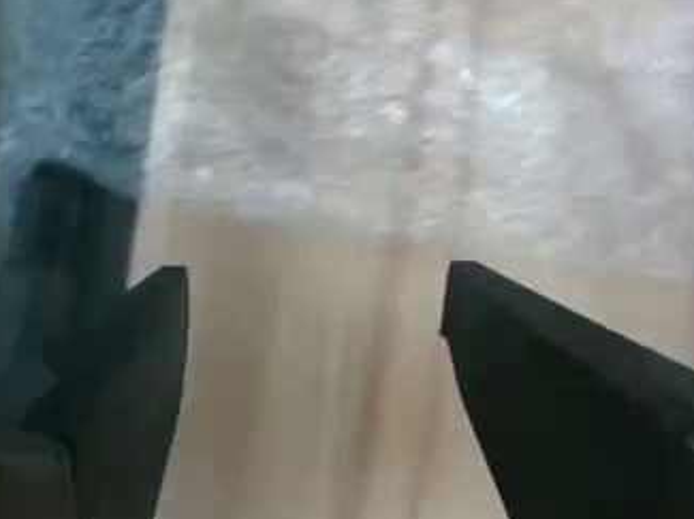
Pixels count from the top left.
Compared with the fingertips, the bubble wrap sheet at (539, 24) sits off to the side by 6.3 cm to the right.
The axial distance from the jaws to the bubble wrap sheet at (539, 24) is 8.3 cm.
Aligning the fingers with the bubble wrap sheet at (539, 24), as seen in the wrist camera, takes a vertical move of 2.8 cm up.
